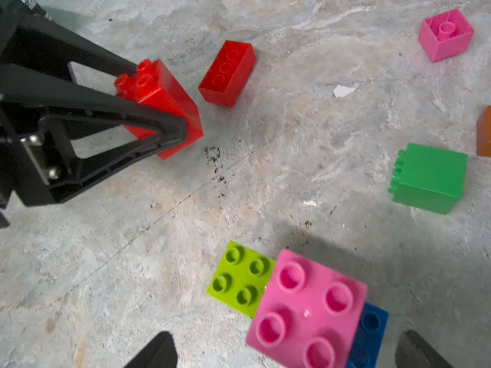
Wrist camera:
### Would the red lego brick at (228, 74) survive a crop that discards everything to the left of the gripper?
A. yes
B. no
B

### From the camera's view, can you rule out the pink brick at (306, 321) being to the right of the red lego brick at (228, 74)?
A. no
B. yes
A

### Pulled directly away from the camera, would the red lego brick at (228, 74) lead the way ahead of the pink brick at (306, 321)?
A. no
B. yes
B

